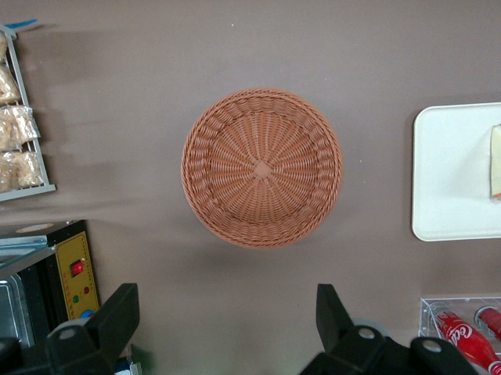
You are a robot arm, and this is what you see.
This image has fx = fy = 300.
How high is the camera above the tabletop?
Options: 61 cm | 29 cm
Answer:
61 cm
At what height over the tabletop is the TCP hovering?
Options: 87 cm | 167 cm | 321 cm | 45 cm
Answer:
45 cm
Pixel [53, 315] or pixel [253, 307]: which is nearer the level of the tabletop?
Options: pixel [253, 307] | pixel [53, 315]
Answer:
pixel [253, 307]
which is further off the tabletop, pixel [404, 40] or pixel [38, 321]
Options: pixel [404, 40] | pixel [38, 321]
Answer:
pixel [38, 321]
